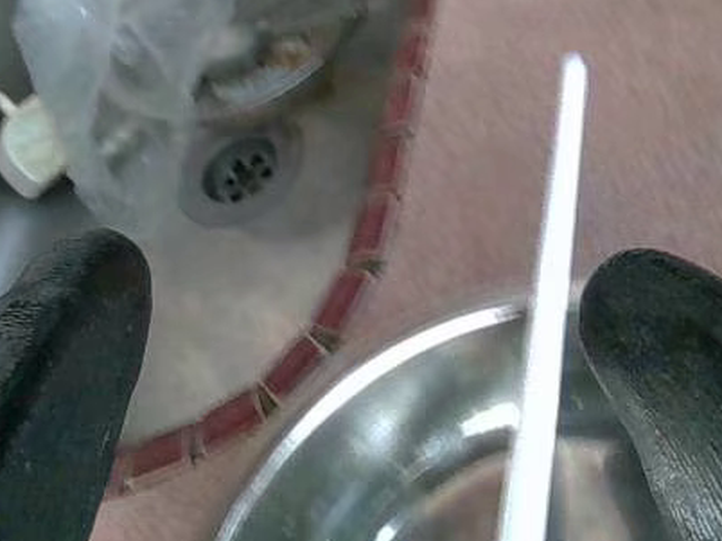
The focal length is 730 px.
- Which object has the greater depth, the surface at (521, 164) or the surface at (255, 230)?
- The surface at (255, 230).
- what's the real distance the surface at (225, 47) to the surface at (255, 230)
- Approximately 122 mm.
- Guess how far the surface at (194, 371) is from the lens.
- Approximately 386 mm.
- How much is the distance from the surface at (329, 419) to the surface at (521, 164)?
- Approximately 79 mm.
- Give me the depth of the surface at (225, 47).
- Approximately 441 mm.
